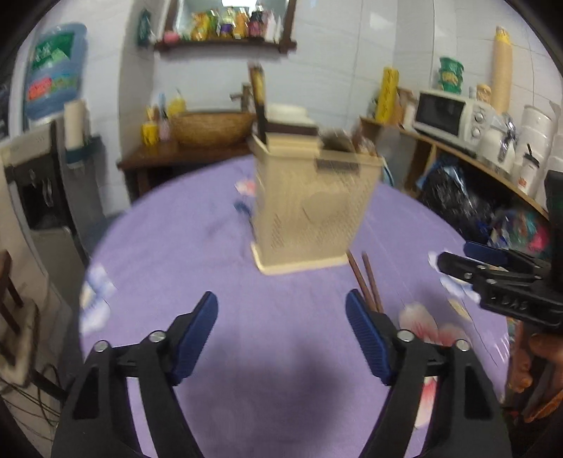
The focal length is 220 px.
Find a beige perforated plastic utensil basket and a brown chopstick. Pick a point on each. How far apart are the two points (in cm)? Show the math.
Beige perforated plastic utensil basket: at (313, 194), depth: about 21.6 cm
Brown chopstick: at (356, 269), depth: about 29.6 cm
Offset in the image plane: about 11.8 cm
Depth offset = 29.6 - 21.6 = 8.0 cm
Total distance = sqrt(offset in the image plane^2 + depth offset^2) = sqrt(11.8^2 + 8.0^2) = 14.3 cm
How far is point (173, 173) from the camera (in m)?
0.934
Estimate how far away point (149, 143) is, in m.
0.861
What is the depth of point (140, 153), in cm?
72.1
